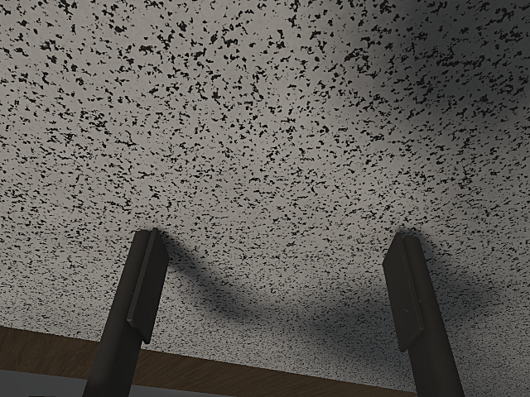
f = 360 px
- How far is point (468, 282) from where the fingertips are?
- roughly 9.4 cm
- State the lateral offset of point (493, 321) with respect to the gripper tips.
- right by 12.0 cm
- Point (472, 299): how far in front of the fingers, along the direction the hand points?
- roughly 0.9 cm
- Where's point (472, 299) relative to the claw, left or right?
- right
